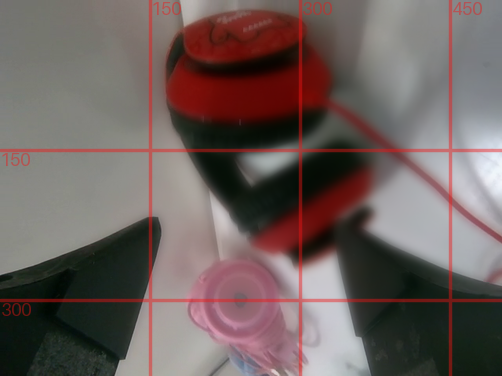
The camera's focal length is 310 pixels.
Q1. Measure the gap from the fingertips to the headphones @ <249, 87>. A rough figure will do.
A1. Something like 0.06 meters.

